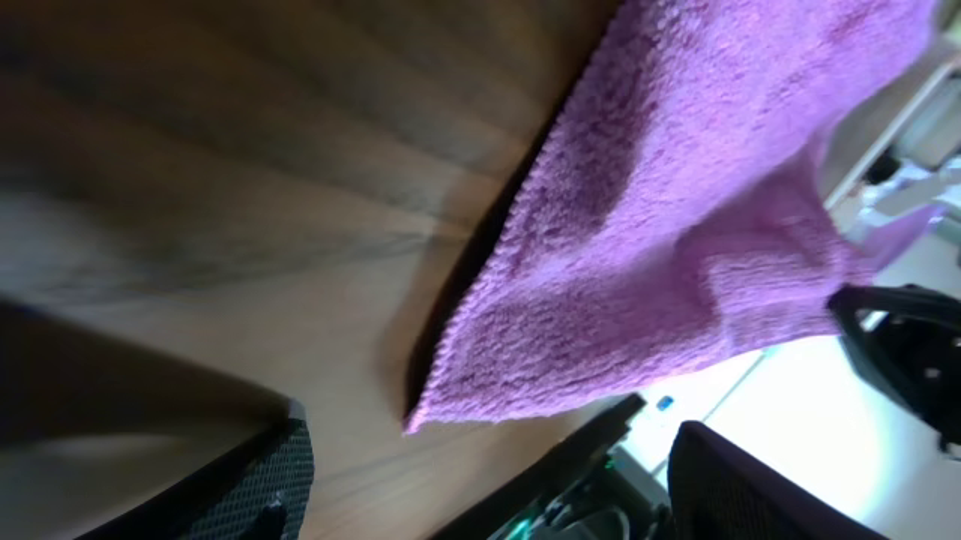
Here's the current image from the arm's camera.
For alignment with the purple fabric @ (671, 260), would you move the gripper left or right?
right
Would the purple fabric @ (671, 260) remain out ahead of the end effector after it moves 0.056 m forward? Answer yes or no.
Yes.
